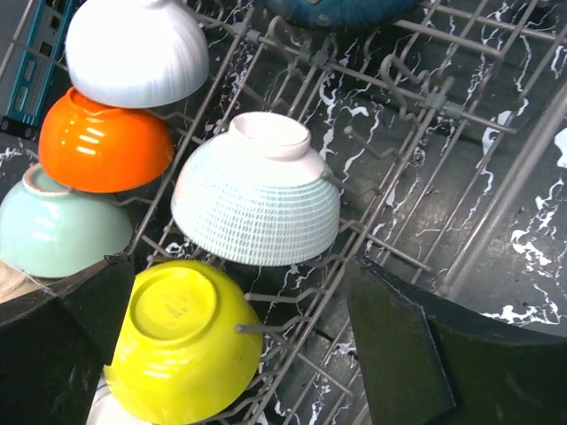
How much farther forward along the gripper's axis is the white ribbed bowl at [136, 44] than the fingertips? 198 mm
Tell me whether the white ribbed bowl at [136, 44] sits left of the fingers. Yes
On which side, left or right, of the fingers is the yellow bowl at [181, 372]? Left
